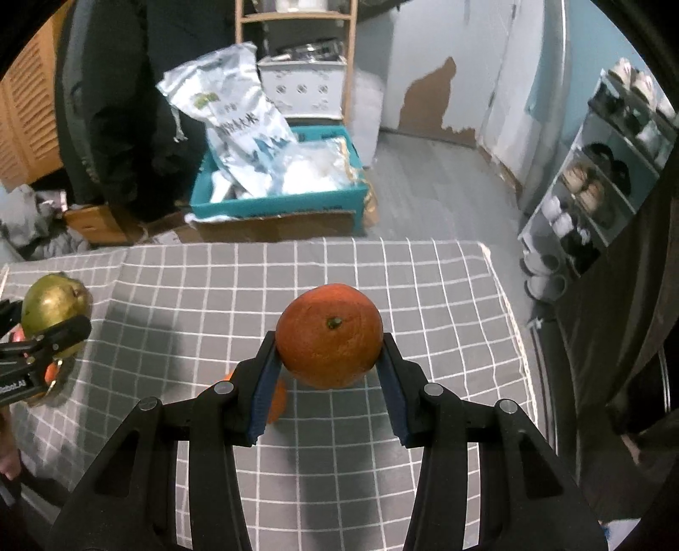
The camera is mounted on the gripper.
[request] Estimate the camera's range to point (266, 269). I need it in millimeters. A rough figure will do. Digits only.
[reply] 335
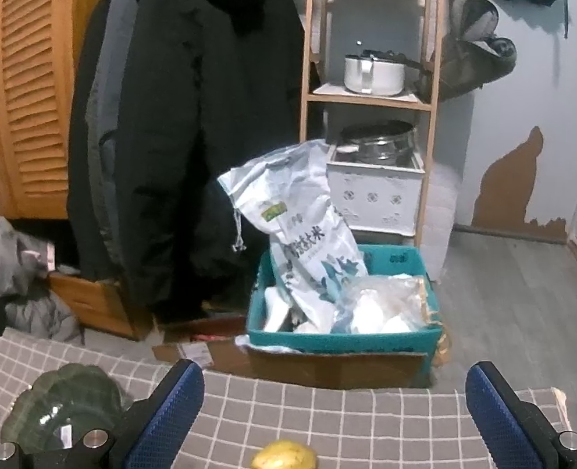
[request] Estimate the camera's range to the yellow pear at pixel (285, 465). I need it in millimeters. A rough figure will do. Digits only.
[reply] 323
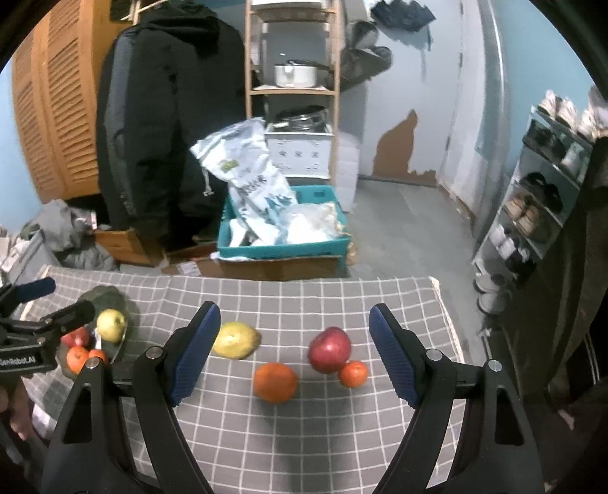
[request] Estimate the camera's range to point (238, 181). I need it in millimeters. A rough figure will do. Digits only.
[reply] 572
